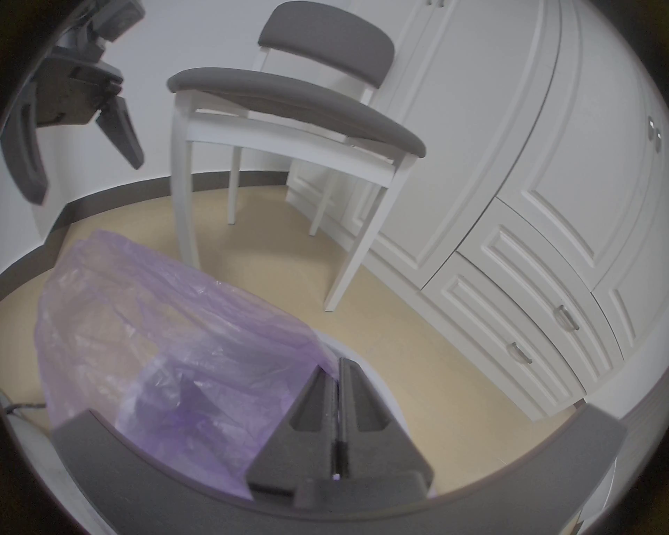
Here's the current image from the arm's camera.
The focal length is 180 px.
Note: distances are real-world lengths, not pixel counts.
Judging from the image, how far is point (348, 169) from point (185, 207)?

I'd say 10.3 inches.

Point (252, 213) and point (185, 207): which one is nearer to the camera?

Point (185, 207) is closer to the camera.

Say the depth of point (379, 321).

About 21.0 inches.

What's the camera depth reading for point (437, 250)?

Approximately 19.6 inches.

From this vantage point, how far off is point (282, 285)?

Roughly 20.0 inches from the viewpoint.

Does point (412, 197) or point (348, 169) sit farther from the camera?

Point (412, 197).

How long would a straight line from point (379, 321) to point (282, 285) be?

They're about 12.3 inches apart.

